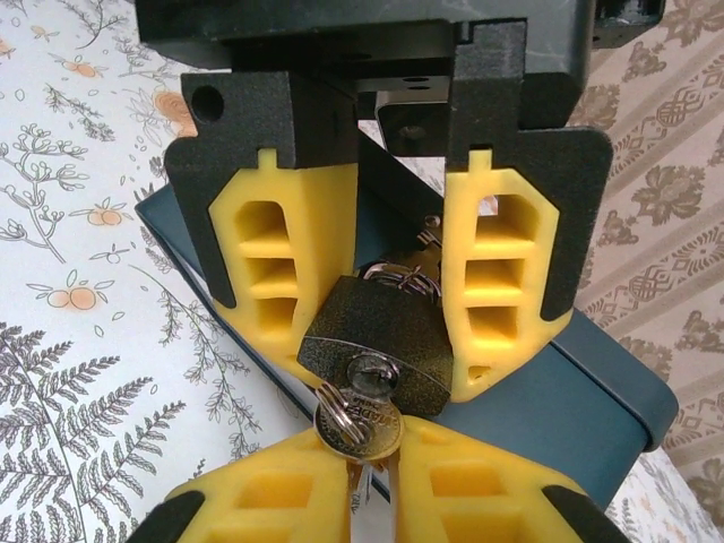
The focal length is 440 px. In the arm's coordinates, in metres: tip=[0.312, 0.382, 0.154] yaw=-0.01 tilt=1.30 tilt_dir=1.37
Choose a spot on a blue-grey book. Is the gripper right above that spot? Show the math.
Blue-grey book: at (566, 390)
Where the gripper would land: (370, 439)
Offset right in the picture ≈ 0.057 m
Offset up in the picture ≈ 0.022 m
Picture right, in the arm's axes = (cos(yaw), sin(yaw)) = (cos(-0.01), sin(-0.01)) = (1.000, -0.010)
Picture up, in the arm's axes = (-sin(yaw), cos(yaw)) = (0.010, 1.000)
Move = offset right × picture right + offset up × picture up = 0.057 × (1.000, -0.010) + 0.022 × (0.010, 1.000) = (0.057, 0.021) m
Target = tip + move = (0.312, 0.382) + (0.057, 0.021) = (0.369, 0.403) m
Distance to move = √(0.057² + 0.021²) = 0.061 m
Lined up (within 0.02 m)? 0.061 ≥ 0.02, so no
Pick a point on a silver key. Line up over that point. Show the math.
Silver key: at (360, 428)
Where the gripper would land: (370, 439)
Offset right in the picture ≈ -0.010 m
Offset up in the picture ≈ -0.005 m (measured in the arm's xy plane; from this camera angle, the point appears above the landing spot)
Picture right, in the arm's axes = (cos(yaw), sin(yaw)) = (cos(-0.01), sin(-0.01)) = (1.000, -0.010)
Picture up, in the arm's axes = (-sin(yaw), cos(yaw)) = (0.010, 1.000)
Move = offset right × picture right + offset up × picture up = -0.010 × (1.000, -0.010) + (-0.005) × (0.010, 1.000) = (-0.010, -0.005) m
Target = tip + move = (0.312, 0.382) + (-0.010, -0.005) = (0.302, 0.377) m
Distance to move = √((-0.010)² + (-0.005)²) = 0.011 m
Lined up before moving (within 0.02 m)? 0.011 < 0.02, so yes
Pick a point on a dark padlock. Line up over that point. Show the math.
Dark padlock: at (373, 352)
Where the gripper would land: (370, 439)
Offset right in the picture ≈ -0.010 m
Offset up in the picture ≈ 0.008 m
Picture right, in the arm's axes = (cos(yaw), sin(yaw)) = (cos(-0.01), sin(-0.01)) = (1.000, -0.010)
Picture up, in the arm's axes = (-sin(yaw), cos(yaw)) = (0.010, 1.000)
Move = offset right × picture right + offset up × picture up = -0.010 × (1.000, -0.010) + 0.008 × (0.010, 1.000) = (-0.010, 0.008) m
Target = tip + move = (0.312, 0.382) + (-0.010, 0.008) = (0.302, 0.390) m
Distance to move = √((-0.010)² + 0.008²) = 0.013 m
Lined up before moving (within 0.02 m)? 0.013 < 0.02, so yes
